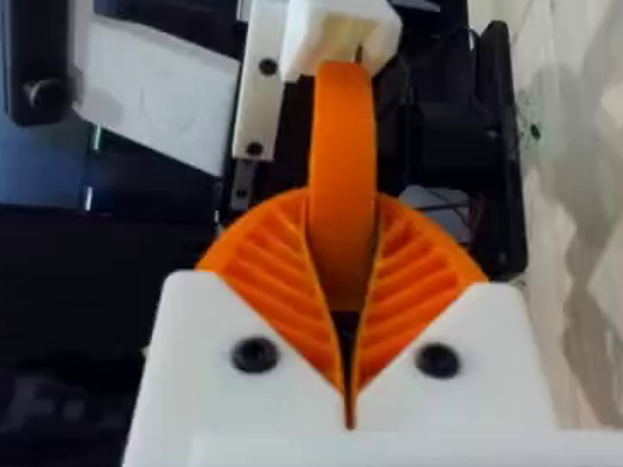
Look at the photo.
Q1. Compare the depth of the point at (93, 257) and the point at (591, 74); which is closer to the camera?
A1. the point at (591, 74)

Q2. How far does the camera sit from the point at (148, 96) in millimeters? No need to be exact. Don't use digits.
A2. three hundred nine millimetres

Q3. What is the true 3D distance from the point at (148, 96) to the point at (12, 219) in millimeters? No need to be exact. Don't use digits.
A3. one thousand six hundred thirty-seven millimetres

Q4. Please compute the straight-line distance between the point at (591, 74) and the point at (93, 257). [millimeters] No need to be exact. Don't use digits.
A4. one thousand five hundred ninety-one millimetres

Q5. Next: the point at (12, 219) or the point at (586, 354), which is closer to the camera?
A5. the point at (586, 354)

